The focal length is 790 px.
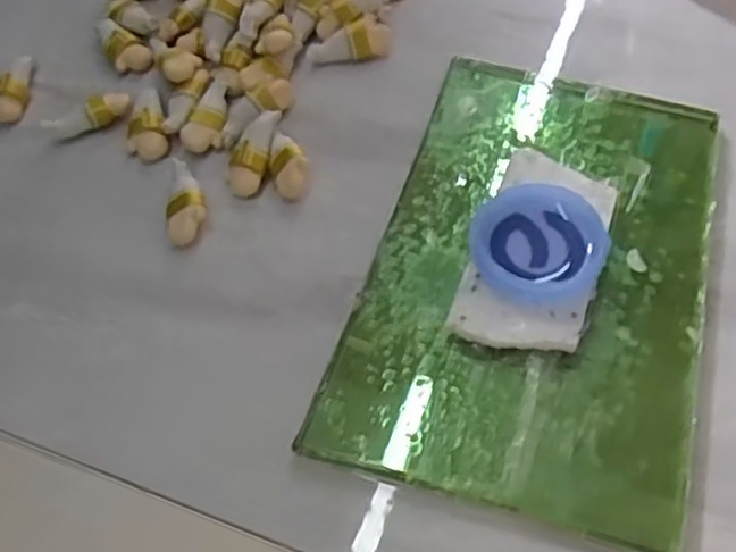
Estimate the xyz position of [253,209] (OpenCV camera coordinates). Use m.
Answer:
(-0.026, -0.015, 0.180)

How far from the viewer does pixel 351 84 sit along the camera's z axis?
198mm

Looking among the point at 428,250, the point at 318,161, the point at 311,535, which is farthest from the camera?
the point at 318,161

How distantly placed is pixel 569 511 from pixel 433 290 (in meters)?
0.05

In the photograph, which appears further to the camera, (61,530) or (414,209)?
(414,209)

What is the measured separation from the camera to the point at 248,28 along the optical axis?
0.643ft

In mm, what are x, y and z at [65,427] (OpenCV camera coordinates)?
(-60, 30, 155)

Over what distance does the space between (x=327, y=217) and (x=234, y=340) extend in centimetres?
3.5

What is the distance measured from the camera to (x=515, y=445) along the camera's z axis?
14.2 centimetres

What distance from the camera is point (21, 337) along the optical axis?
0.17 m

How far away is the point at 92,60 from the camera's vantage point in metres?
0.21

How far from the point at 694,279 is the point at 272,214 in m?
0.09

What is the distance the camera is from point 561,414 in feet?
0.47

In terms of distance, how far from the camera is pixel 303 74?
0.660 feet

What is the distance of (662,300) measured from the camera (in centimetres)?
15.5

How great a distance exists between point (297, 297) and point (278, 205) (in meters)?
0.03

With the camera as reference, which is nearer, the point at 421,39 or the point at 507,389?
the point at 507,389

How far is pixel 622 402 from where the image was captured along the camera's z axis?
145mm

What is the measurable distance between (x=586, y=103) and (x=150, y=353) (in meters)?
0.11

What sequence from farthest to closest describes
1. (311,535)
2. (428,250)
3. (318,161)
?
1. (318,161)
2. (428,250)
3. (311,535)

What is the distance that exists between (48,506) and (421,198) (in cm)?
9.7

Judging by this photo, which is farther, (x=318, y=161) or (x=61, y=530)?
(x=318, y=161)

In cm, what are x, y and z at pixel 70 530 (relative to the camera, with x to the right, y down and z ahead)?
(-5.5, 4.7, 14.5)
